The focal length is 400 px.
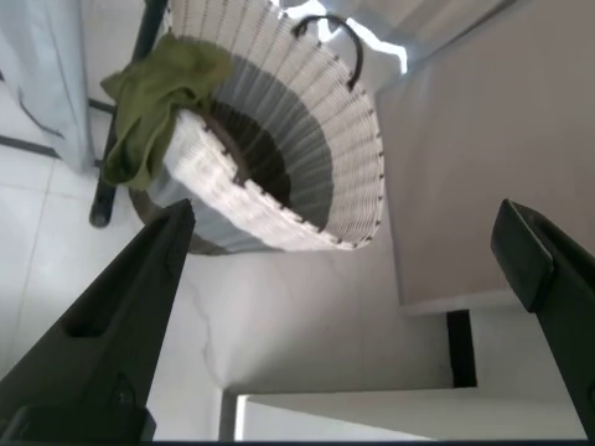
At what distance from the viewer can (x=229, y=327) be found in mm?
968

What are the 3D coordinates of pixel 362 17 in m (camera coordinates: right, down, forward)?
(0.241, -0.756, 1.462)

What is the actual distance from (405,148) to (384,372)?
71.8cm

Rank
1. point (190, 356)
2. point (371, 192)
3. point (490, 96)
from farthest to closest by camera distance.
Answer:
point (490, 96) > point (190, 356) > point (371, 192)

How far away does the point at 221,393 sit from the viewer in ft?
3.02

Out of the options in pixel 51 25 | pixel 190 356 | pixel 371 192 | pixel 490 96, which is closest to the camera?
pixel 51 25

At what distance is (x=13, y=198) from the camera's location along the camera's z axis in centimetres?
81.3

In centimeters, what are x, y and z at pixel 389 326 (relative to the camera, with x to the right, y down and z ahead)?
(28.4, 31.6, 121.5)

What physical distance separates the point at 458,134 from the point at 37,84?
3.418 feet

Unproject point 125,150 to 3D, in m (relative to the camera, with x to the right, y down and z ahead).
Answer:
(-0.252, -0.107, 0.602)

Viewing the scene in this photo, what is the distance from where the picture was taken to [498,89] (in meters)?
1.09

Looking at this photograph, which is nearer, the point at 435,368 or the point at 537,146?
the point at 537,146

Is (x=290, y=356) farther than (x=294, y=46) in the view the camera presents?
Yes

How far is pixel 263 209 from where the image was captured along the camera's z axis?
2.005 feet

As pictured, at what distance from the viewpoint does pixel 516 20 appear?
1.08 m

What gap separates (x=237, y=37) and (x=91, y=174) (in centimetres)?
43.6

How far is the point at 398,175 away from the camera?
1337 millimetres

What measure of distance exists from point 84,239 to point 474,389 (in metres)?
1.13

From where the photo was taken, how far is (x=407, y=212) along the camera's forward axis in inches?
50.44

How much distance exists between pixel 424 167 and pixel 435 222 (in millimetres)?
185

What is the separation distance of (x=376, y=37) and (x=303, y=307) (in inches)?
43.29

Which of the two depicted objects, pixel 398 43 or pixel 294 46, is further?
pixel 398 43

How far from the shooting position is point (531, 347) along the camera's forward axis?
3.554 feet
